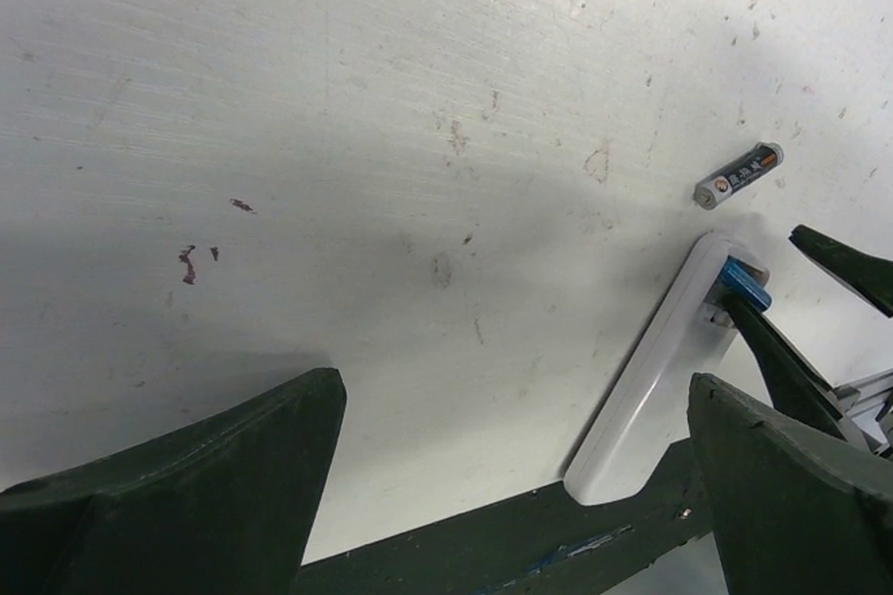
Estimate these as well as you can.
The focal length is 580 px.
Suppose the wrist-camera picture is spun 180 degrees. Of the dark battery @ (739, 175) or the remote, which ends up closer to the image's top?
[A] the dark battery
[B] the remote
B
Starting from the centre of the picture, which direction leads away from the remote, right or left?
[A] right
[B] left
B
